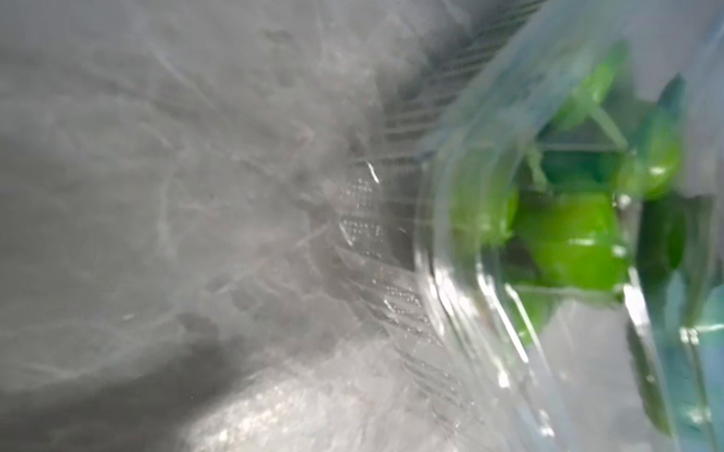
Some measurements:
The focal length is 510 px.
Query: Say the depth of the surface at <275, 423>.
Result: It's 11.7 cm away.
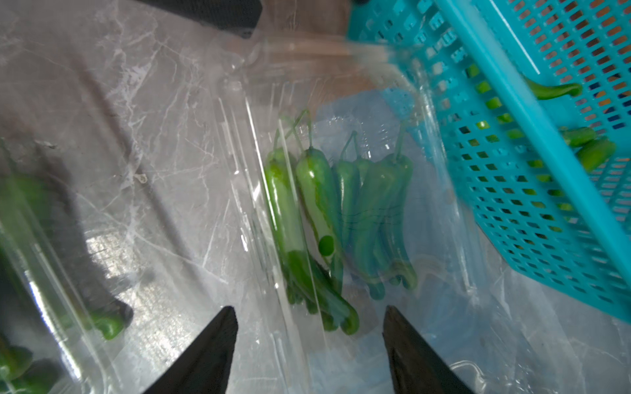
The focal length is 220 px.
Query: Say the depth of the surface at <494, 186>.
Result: It's 17.3 cm away.
